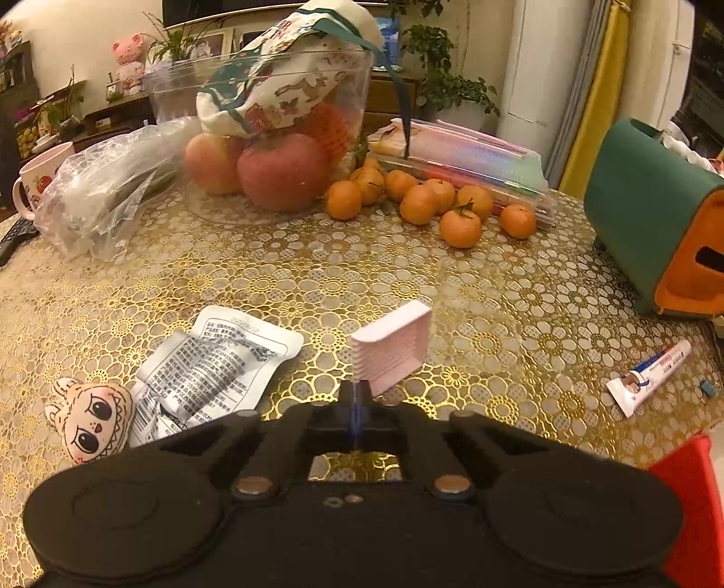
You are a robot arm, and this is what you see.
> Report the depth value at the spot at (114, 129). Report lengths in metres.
1.202 m from the camera.
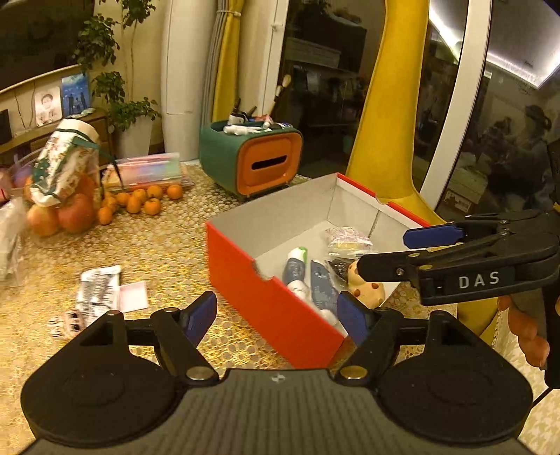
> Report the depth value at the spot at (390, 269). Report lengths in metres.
0.162 m from the camera.
